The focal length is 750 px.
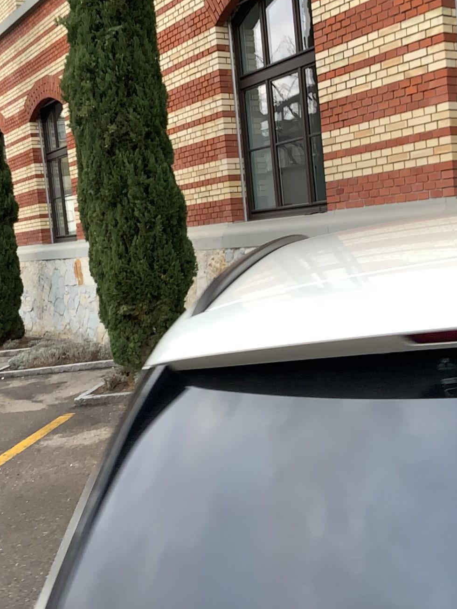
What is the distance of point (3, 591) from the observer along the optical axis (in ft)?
11.5

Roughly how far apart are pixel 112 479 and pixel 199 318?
0.81 feet

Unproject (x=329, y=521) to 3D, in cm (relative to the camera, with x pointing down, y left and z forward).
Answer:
(21, -10, 75)

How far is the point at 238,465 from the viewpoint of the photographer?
840 millimetres

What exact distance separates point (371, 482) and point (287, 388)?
0.17 metres

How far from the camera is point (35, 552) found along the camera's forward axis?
388 cm

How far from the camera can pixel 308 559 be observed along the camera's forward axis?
737mm

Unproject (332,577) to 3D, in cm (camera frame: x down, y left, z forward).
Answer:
(25, -10, 72)

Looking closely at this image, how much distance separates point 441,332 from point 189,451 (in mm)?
323

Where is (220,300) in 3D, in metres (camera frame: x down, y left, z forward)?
(-0.01, 0.01, 1.15)

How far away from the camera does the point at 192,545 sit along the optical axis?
802mm

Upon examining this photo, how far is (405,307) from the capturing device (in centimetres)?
84

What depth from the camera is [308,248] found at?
143 centimetres

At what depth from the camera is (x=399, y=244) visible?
121 cm

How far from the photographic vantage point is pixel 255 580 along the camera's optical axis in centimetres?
75
